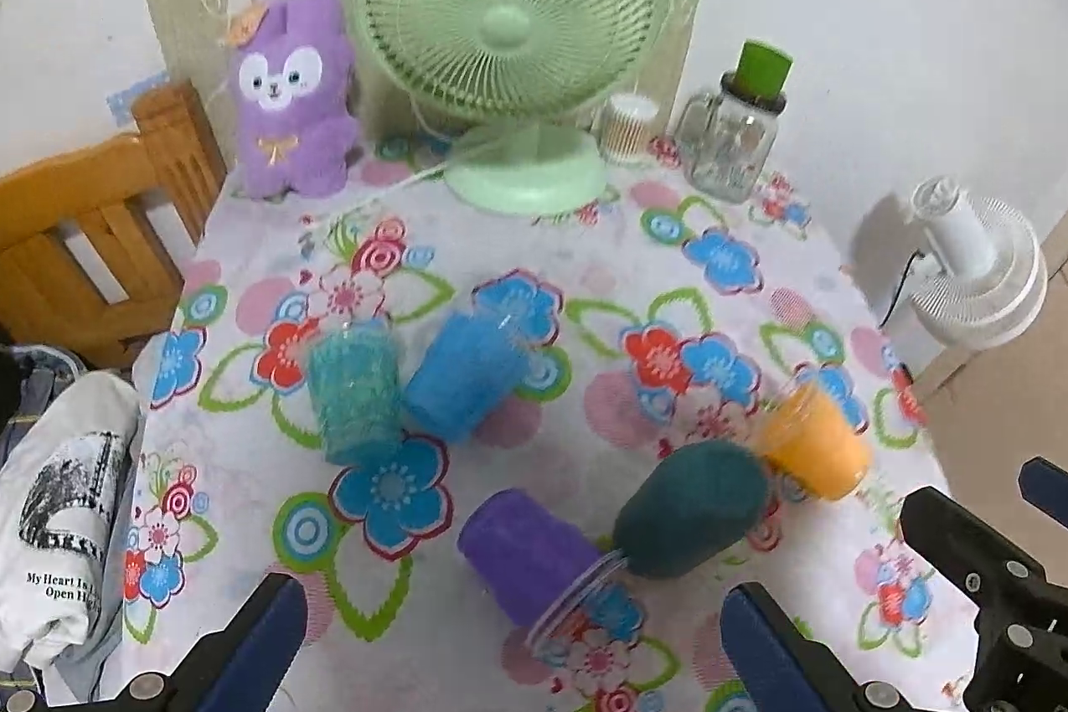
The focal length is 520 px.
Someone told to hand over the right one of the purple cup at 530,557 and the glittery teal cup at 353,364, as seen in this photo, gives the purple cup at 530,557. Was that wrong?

no

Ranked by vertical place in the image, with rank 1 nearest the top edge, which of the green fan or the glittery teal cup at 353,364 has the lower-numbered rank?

the green fan

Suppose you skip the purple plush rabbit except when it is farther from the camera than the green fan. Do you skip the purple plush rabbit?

no

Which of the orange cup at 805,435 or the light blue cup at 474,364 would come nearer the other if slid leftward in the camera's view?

the orange cup

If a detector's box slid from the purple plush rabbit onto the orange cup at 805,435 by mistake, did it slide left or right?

right

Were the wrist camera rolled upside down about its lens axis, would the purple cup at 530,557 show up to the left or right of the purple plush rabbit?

left

